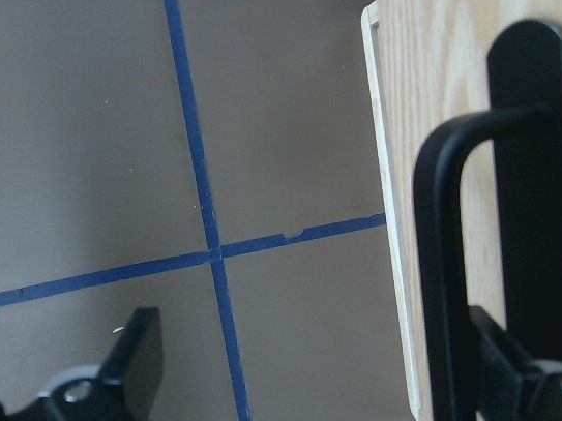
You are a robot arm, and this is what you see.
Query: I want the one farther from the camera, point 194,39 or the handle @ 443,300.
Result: point 194,39
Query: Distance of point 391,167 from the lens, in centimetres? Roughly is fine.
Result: 37
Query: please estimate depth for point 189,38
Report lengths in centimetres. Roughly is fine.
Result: 34
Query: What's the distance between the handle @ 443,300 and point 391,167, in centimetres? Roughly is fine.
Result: 25
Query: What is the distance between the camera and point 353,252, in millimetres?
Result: 388
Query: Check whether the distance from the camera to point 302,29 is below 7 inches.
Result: No
